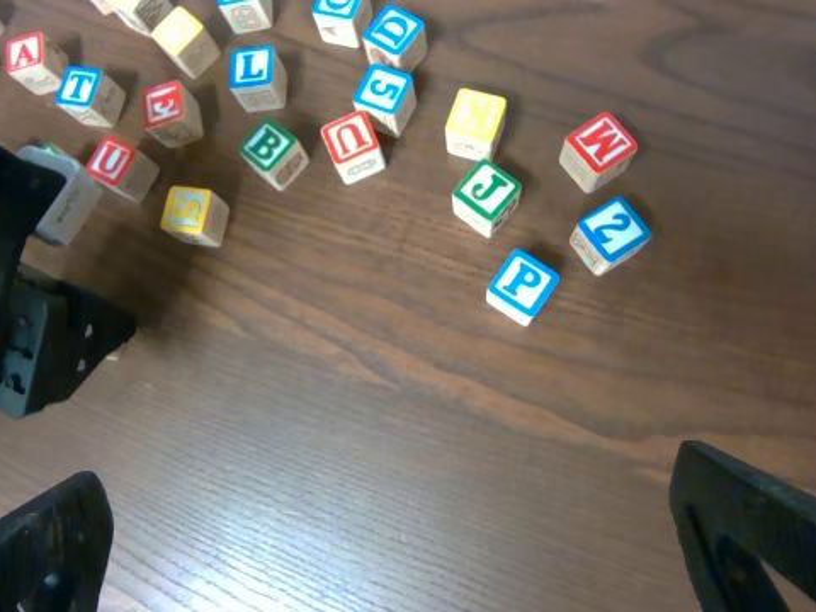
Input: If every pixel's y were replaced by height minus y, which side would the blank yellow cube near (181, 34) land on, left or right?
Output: left
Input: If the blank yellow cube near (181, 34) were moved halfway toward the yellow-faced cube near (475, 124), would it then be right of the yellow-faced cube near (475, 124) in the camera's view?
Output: no
